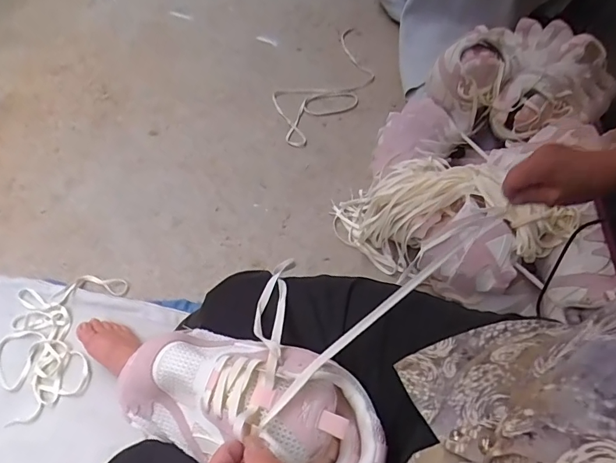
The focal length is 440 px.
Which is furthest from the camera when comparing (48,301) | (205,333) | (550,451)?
(48,301)

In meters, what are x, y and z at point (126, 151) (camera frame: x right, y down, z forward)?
(-0.451, -0.198, 1.079)

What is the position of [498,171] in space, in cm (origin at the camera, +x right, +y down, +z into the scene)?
(33.7, -10.6, 77.3)

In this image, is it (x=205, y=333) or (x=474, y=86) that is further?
(x=474, y=86)

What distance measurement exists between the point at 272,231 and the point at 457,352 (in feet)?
2.07

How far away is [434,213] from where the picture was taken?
81.3 centimetres

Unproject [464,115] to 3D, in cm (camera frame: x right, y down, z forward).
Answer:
(33.4, -24.7, 92.8)

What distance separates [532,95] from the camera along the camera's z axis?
0.86 metres

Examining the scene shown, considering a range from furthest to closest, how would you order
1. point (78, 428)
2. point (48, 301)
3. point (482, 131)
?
1. point (482, 131)
2. point (48, 301)
3. point (78, 428)

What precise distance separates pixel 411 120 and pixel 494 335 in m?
0.66

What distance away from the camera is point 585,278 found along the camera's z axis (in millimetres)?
648

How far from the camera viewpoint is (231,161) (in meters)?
1.06

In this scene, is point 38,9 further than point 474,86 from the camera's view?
Yes

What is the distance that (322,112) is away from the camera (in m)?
1.18

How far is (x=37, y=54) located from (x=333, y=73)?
83.4 centimetres

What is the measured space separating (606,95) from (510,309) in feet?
1.96

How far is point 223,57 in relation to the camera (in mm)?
1265

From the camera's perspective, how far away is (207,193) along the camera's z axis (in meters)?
1.02

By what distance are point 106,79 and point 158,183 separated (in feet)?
1.23

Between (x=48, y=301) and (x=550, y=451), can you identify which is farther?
(x=48, y=301)

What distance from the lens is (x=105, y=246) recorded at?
3.081ft

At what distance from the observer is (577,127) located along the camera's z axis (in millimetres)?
811

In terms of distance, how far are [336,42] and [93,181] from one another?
2.583 feet
